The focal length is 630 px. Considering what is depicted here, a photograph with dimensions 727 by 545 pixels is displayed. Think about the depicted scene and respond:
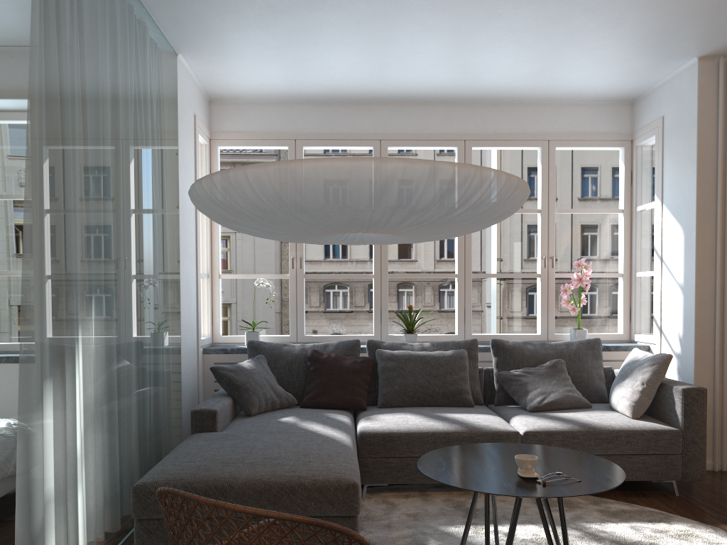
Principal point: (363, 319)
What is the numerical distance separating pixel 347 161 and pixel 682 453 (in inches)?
113

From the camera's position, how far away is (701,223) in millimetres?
4239

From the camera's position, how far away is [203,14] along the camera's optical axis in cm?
354

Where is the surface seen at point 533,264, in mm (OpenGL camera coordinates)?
(14489, 4719, -53497)

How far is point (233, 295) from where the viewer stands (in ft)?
204

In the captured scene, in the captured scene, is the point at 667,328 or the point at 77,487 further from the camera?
the point at 667,328

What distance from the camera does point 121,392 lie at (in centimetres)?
305

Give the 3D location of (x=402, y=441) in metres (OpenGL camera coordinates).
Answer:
(0.23, -0.71, -3.64)

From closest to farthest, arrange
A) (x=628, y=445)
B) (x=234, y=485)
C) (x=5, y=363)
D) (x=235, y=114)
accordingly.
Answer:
(x=5, y=363) < (x=234, y=485) < (x=628, y=445) < (x=235, y=114)

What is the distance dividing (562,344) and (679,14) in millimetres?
2211

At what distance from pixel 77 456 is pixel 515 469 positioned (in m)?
1.79

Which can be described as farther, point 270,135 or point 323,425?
point 270,135

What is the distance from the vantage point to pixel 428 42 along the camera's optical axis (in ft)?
12.9

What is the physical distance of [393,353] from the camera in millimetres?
4426

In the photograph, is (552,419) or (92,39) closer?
(92,39)

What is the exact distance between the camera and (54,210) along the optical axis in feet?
7.75

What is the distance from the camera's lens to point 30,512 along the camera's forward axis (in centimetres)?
217

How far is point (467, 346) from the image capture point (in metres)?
4.58

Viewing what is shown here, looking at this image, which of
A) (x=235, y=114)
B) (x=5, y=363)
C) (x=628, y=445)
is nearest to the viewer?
(x=5, y=363)

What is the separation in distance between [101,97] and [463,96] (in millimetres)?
3035

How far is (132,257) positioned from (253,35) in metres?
1.62

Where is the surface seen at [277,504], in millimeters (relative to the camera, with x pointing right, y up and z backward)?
(-363, -777, -2643)

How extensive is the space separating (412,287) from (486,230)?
8571 millimetres
